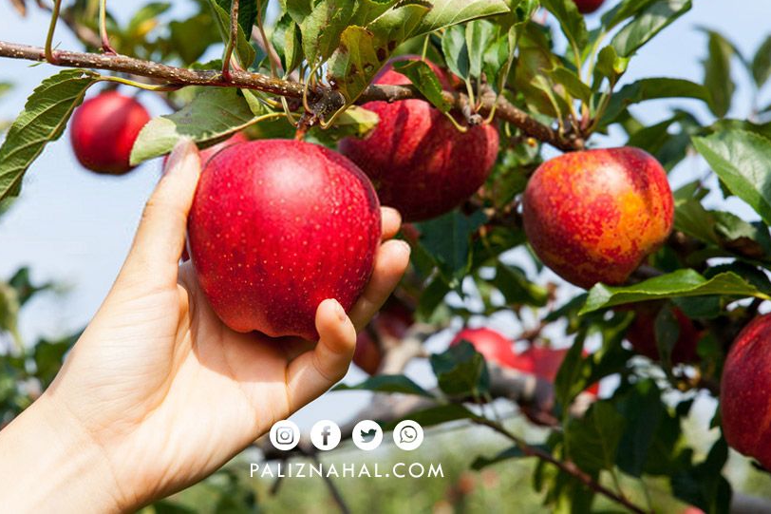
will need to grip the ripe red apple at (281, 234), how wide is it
8.0 cm
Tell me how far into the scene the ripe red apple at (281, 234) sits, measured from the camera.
53.6 cm
